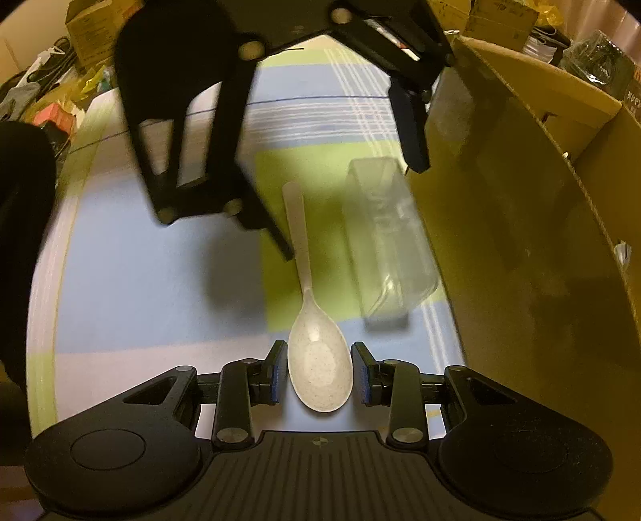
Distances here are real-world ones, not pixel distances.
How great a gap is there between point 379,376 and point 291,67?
31.1cm

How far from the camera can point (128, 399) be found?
0.06 m

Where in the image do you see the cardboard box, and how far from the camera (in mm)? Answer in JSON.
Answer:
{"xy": [521, 200], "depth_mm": 106}

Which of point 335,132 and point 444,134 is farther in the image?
point 335,132

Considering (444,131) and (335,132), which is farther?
(335,132)

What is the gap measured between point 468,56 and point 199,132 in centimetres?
21.2

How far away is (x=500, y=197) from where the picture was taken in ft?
0.39

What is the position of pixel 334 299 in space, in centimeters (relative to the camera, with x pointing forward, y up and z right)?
(17.6, -1.3, 1.0)

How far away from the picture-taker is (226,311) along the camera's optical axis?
17.1 cm

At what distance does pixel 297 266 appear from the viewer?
0.18 metres

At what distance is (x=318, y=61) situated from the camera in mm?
272

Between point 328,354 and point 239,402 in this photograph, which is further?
point 328,354

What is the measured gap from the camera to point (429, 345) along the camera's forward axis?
0.552 ft

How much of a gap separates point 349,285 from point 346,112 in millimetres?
163

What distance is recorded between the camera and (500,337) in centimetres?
13.4

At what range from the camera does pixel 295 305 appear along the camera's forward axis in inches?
6.85

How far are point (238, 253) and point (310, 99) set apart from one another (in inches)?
6.52

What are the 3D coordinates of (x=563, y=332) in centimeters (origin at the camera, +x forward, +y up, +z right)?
(9.0, -2.3, 10.0)

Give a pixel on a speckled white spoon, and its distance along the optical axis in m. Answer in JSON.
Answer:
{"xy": [316, 360], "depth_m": 0.138}
